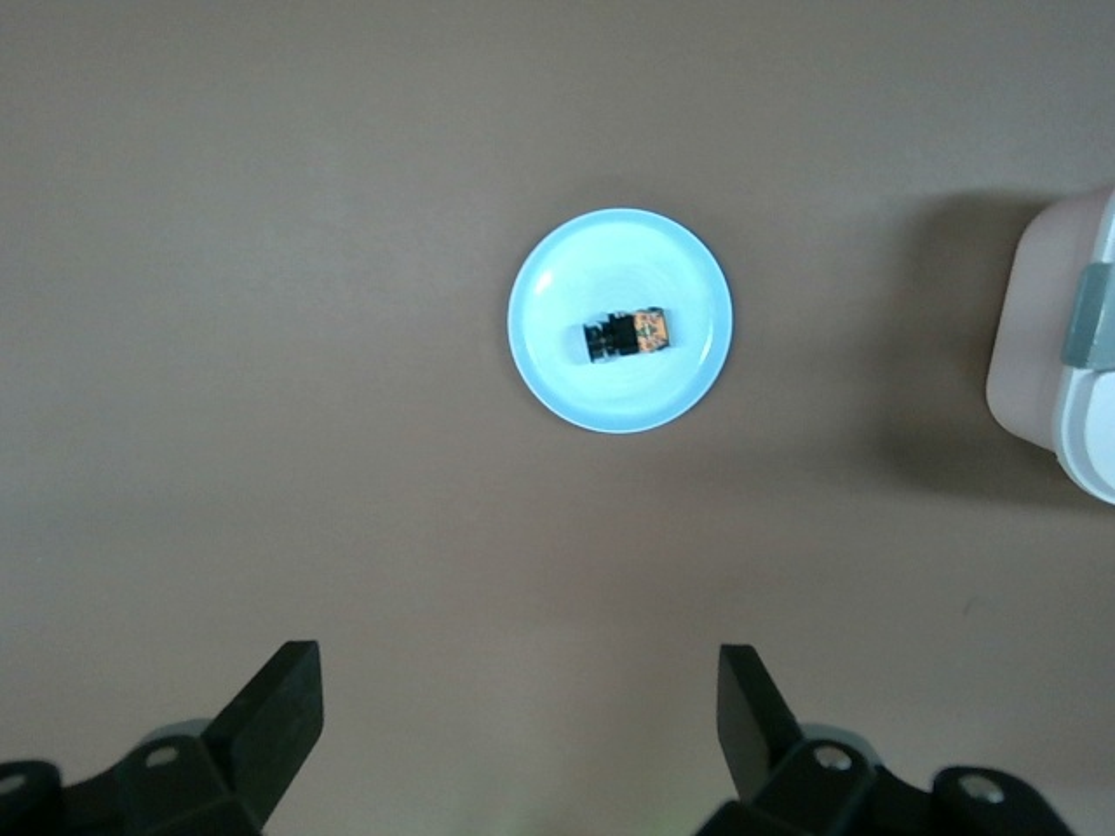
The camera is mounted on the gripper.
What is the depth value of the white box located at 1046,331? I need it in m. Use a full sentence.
The white box located at 1046,331 lies at roughly 0.479m from the camera.

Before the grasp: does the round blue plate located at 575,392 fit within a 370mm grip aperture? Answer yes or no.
Yes

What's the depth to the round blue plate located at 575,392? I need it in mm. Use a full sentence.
From where the picture was taken, the round blue plate located at 575,392 is about 586mm away.

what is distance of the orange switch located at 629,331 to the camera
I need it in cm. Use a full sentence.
Measured from the camera, the orange switch located at 629,331 is 55.1cm away.

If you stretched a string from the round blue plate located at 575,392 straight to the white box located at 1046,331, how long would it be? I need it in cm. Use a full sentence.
The Euclidean distance from the round blue plate located at 575,392 to the white box located at 1046,331 measures 35.4cm.

